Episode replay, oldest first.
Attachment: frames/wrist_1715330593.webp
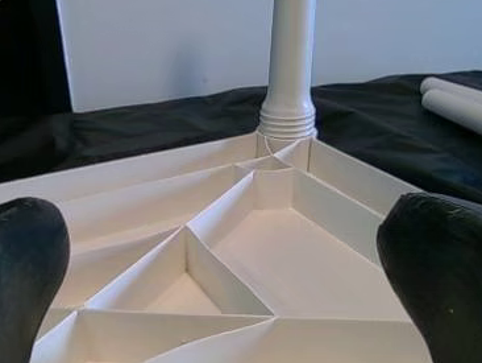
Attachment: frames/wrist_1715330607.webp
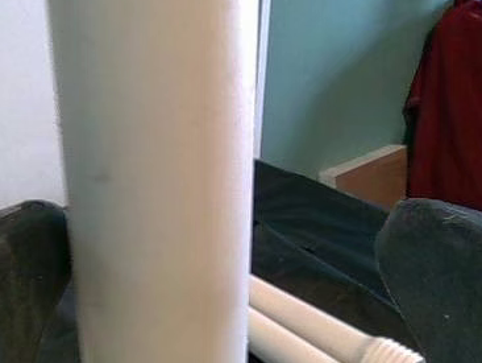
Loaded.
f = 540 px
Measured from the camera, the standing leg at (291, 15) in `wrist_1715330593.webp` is 49.7 centimeters away.
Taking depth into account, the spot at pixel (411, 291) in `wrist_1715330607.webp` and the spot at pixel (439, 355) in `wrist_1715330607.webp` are 1.2 centimeters apart.
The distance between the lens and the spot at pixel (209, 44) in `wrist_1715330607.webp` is 7.4 centimeters.
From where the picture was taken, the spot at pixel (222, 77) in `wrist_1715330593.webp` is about 79.4 centimeters away.
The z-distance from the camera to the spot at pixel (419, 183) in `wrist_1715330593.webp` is 46.2 centimeters.
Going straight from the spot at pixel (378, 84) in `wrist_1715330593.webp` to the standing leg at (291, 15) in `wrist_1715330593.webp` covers 37.9 centimeters.
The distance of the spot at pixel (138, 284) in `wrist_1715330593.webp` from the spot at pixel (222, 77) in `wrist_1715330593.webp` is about 54.1 centimeters.
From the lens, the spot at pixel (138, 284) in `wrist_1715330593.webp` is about 29.8 centimeters away.
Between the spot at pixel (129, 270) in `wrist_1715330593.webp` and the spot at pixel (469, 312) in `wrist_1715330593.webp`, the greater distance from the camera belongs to the spot at pixel (129, 270) in `wrist_1715330593.webp`.
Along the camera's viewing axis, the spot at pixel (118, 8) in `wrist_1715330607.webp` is 7.1 centimeters out.
